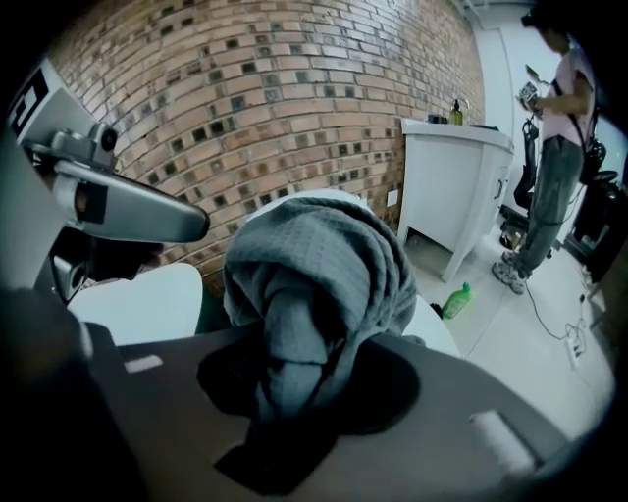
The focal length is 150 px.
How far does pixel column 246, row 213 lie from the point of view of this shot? roughly 101.1 cm
